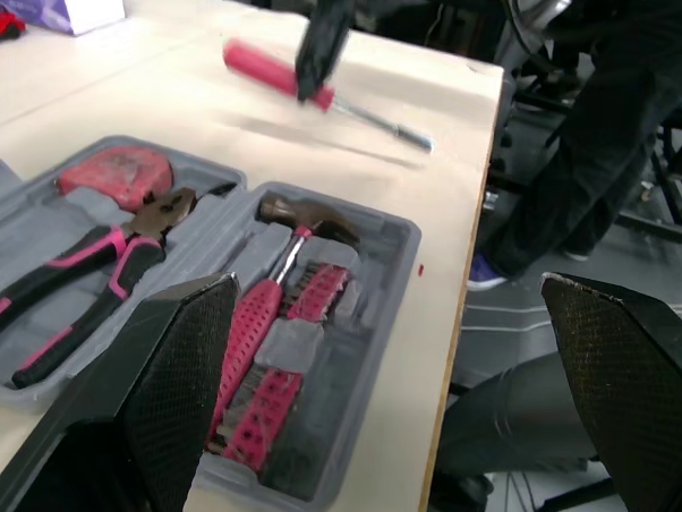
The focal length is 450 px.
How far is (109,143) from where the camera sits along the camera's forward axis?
33.3cm

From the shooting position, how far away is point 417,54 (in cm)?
65.5

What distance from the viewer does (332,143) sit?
417mm

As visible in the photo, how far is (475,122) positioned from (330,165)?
0.695ft

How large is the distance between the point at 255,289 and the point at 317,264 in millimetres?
44

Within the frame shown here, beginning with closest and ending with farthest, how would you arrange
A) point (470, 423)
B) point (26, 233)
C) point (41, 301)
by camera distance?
point (41, 301) < point (26, 233) < point (470, 423)

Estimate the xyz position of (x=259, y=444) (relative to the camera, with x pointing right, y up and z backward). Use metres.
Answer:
(-0.034, -0.080, -0.188)

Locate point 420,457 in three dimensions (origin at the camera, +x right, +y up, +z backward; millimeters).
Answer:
(39, -98, -215)

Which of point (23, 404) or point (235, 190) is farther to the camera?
point (235, 190)

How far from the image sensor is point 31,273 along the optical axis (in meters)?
0.239

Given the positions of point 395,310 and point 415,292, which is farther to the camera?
point 415,292

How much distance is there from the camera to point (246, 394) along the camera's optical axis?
20.8 cm

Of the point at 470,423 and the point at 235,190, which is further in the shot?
the point at 470,423

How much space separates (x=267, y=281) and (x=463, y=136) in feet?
1.023

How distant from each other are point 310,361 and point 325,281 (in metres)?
0.056

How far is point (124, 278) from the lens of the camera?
24.4 centimetres

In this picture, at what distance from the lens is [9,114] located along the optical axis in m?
0.379

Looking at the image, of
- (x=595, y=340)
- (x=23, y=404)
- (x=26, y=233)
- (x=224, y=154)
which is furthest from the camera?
(x=224, y=154)

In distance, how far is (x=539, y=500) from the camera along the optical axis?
909 mm

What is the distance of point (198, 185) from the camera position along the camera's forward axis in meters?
0.324

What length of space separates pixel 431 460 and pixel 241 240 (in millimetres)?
168

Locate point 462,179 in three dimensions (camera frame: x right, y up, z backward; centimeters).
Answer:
(11.3, 7.2, -41.1)

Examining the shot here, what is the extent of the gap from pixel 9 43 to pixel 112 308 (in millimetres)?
442
